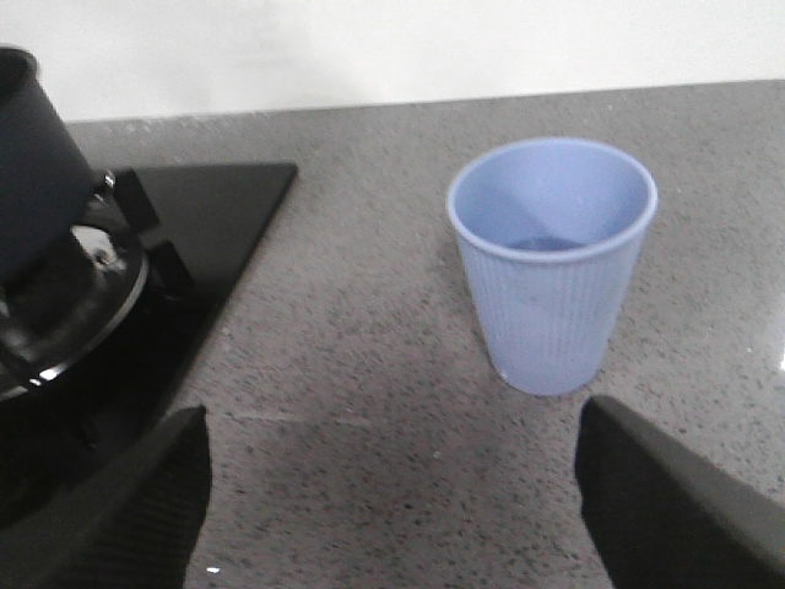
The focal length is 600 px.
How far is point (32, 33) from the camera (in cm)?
56.3
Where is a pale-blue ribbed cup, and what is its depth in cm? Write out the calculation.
Location: (552, 214)
Opposite edges: (494, 363), (574, 139)
Size in the image = √((574 - 494)² + (363 - 139)²) = 238 px
Physical size ≈ 11.3 cm
Distance = focal length × physical size / size in the image = 600 × 11.3 / 238 = 28.5 cm
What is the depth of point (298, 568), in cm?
25.7
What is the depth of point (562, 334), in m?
0.25
